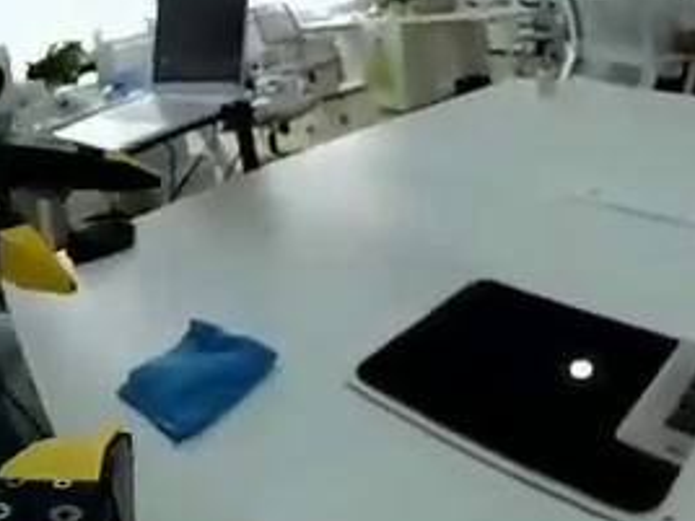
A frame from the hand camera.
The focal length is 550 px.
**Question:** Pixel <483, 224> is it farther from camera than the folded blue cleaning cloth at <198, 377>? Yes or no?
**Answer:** yes

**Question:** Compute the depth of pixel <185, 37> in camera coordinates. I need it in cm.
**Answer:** 94.2 centimeters

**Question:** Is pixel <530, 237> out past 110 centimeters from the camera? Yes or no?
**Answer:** no

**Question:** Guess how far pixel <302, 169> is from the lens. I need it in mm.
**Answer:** 840 millimeters

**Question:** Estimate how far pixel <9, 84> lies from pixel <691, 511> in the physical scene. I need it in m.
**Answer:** 0.478 meters

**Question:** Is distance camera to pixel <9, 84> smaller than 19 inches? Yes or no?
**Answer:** yes

